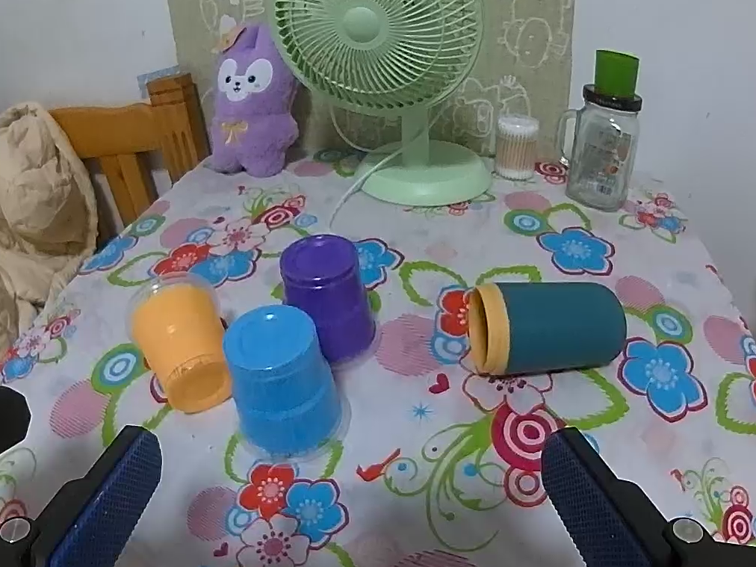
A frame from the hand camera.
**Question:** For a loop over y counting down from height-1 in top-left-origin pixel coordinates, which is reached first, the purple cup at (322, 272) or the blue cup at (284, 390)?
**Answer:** the blue cup

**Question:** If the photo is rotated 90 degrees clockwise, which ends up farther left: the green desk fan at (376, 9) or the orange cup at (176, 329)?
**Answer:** the orange cup

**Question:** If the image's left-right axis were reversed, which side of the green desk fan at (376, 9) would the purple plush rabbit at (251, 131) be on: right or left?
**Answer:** right

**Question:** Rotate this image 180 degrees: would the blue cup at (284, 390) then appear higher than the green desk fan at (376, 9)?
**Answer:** yes

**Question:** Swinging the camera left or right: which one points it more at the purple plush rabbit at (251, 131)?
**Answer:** left

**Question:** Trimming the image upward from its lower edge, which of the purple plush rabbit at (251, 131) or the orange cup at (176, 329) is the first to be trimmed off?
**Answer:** the orange cup

